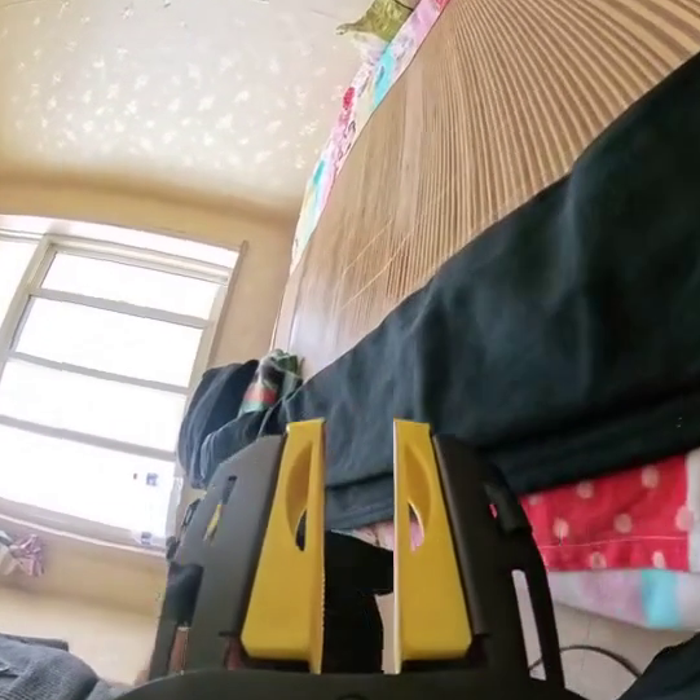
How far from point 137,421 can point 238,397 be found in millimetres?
1118

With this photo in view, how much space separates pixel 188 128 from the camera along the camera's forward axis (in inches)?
59.05

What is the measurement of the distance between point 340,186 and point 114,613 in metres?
1.845

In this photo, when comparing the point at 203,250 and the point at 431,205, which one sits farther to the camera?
the point at 203,250

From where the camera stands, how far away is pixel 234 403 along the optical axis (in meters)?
0.845

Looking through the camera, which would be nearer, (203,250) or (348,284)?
(348,284)

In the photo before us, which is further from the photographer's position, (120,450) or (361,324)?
(120,450)

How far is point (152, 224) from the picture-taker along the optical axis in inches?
71.66

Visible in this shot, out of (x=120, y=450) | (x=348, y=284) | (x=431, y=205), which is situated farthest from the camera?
(x=120, y=450)

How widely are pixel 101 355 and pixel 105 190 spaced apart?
38.25 inches

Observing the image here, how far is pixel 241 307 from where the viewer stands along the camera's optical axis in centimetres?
186.8

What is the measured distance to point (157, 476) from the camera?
1507 millimetres

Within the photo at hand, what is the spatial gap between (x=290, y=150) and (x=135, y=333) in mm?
1203

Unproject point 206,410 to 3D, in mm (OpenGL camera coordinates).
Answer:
(-366, -143, -874)

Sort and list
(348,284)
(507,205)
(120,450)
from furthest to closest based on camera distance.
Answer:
(120,450) → (348,284) → (507,205)

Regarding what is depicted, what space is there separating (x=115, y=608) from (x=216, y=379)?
125.5 cm

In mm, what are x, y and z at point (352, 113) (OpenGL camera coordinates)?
(7, 775, -1078)

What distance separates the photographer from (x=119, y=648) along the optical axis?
2.832 ft

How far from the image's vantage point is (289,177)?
1.776m

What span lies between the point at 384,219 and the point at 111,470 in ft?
5.656

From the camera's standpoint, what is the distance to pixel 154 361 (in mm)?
1755

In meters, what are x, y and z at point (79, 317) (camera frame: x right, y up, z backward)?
(-1.470, 0.252, -1.701)

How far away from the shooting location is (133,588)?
1213mm
